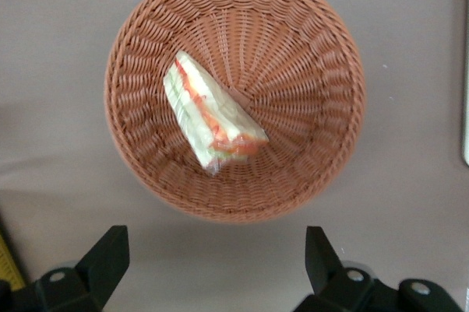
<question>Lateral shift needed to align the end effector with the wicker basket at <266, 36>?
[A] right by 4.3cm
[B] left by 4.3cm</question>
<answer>A</answer>
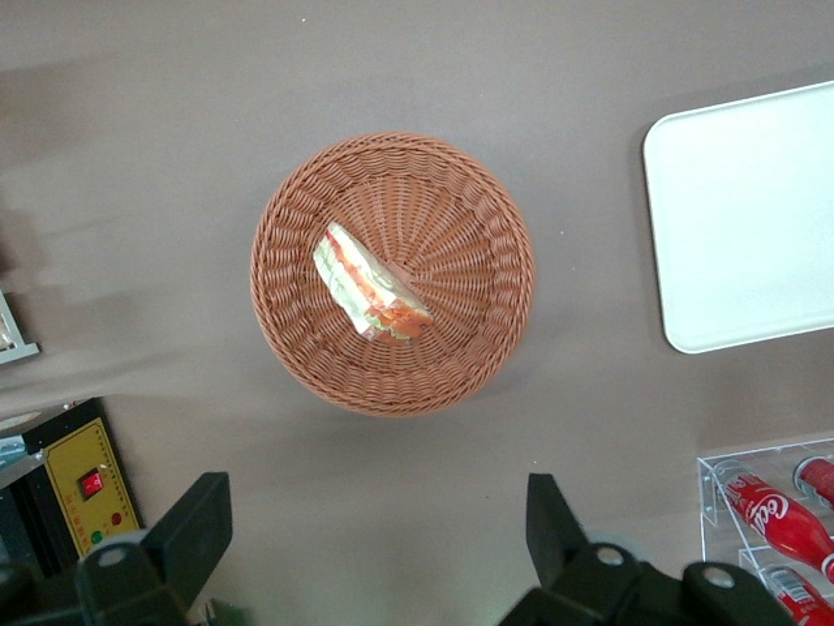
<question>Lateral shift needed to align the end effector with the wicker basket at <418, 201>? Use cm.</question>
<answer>Right by 1.3cm</answer>
